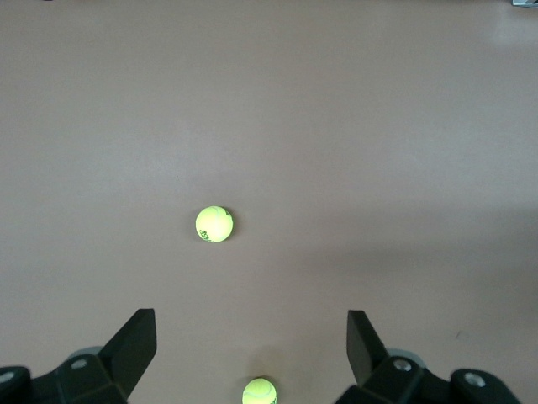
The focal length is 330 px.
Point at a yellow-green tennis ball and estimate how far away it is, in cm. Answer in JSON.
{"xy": [213, 220], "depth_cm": 59.1}
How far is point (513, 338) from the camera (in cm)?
66.8
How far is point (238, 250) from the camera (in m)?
0.650
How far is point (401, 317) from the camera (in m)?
0.663
